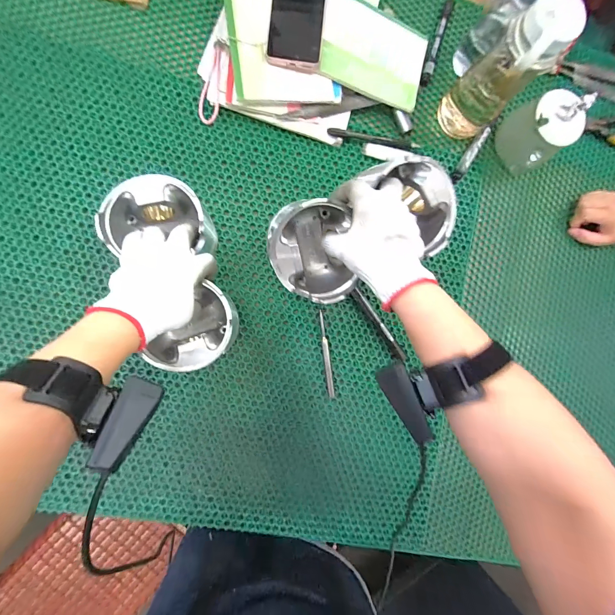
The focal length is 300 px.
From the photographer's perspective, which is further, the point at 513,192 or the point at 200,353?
the point at 513,192

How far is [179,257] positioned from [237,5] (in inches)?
14.17

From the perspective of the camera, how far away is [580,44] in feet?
1.763

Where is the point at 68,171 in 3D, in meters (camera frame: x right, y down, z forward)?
(-0.329, -0.187, 0.408)

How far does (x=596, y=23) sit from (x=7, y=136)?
948 millimetres

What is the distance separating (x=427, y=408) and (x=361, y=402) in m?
0.213

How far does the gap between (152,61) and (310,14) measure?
0.233 meters

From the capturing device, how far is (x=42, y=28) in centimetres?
40.7

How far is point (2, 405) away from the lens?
18.2 cm

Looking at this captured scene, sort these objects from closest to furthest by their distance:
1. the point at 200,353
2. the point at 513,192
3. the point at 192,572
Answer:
the point at 200,353 → the point at 192,572 → the point at 513,192

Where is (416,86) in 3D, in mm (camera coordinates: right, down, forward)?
(167, -338, 452)

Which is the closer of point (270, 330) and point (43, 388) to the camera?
point (43, 388)

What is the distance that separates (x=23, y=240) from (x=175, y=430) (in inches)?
13.02

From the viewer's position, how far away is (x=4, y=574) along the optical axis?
637 millimetres

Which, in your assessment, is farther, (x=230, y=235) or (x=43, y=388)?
(x=230, y=235)

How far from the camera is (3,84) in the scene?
0.399m

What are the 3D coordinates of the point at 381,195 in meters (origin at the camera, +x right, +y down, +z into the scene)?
(0.078, -0.118, 0.309)

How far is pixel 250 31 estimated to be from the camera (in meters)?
0.403

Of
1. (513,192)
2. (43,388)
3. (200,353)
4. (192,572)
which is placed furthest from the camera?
(513,192)

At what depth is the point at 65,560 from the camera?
64.1 cm

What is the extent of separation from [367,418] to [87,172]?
0.539m

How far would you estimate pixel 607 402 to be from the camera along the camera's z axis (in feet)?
1.710

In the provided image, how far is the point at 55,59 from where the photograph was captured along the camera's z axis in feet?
1.341
